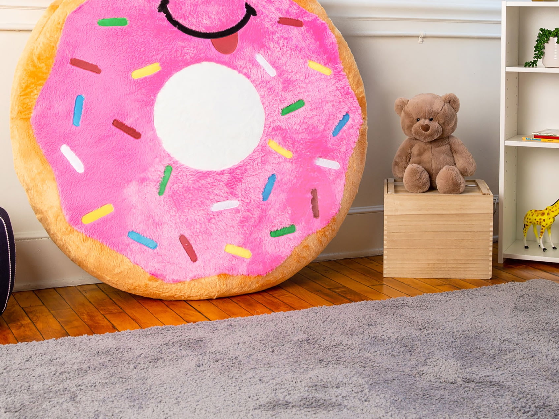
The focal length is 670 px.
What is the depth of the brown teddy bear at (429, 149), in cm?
210.9
